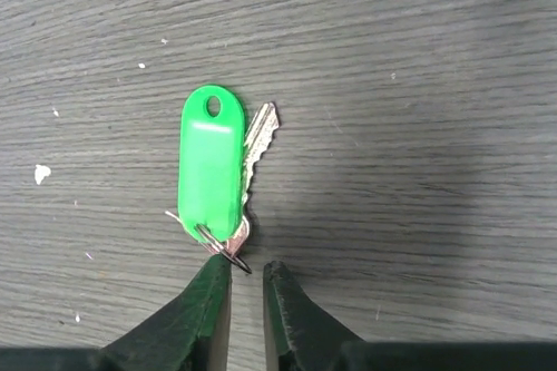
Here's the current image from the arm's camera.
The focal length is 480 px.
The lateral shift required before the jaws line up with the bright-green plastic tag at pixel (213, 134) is 0.9 cm left.
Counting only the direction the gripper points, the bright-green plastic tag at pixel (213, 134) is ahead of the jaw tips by 2.6 cm.
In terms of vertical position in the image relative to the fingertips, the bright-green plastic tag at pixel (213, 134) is further up.
